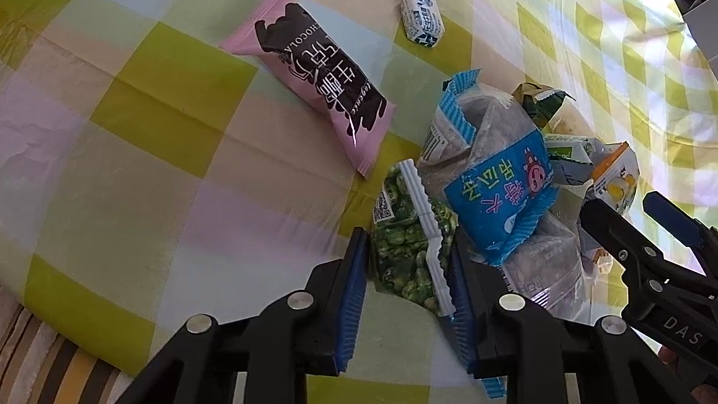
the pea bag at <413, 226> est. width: 2.8 centimeters
